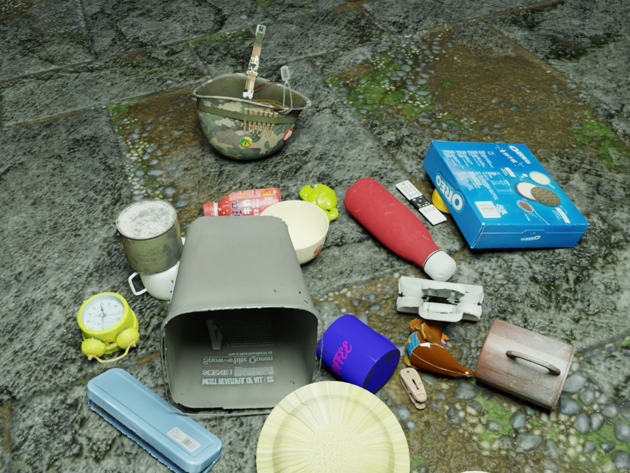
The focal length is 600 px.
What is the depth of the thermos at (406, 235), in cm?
99.7
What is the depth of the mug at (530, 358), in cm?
77.6
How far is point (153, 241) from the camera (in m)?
0.881
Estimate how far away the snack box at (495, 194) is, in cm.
104.0
